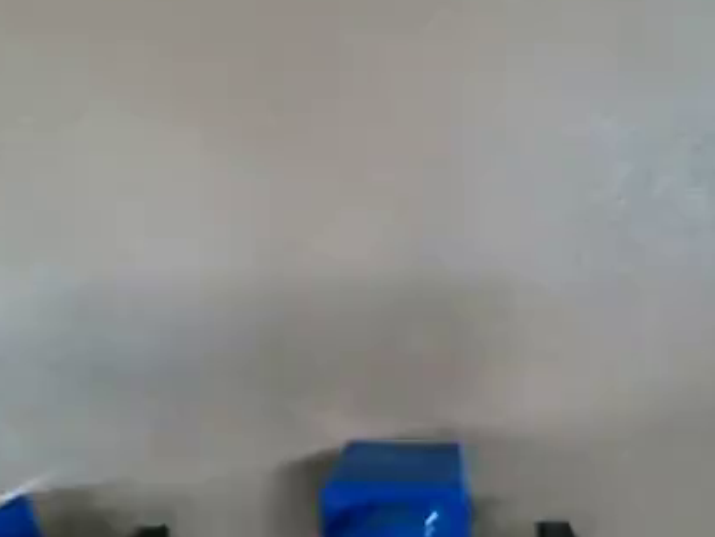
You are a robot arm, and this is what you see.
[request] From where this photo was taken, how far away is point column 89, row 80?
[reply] From where the picture was taken, point column 89, row 80 is about 19.1 cm away.
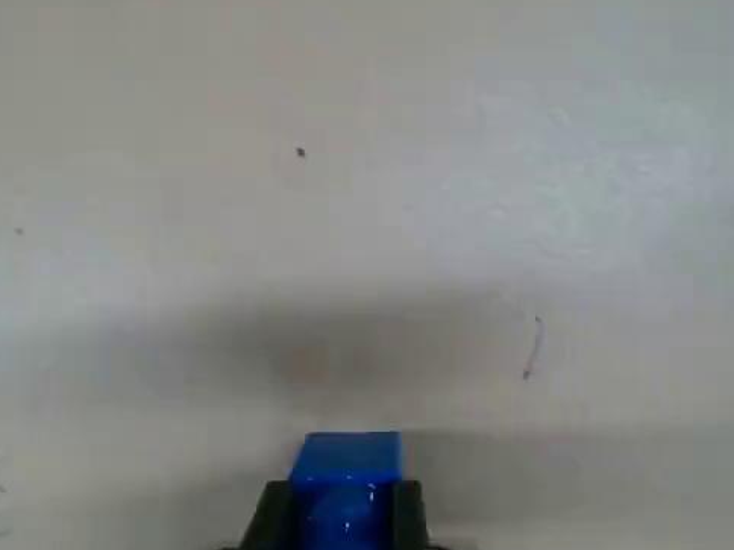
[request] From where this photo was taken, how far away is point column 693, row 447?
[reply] From where the picture was taken, point column 693, row 447 is about 17.8 cm away.
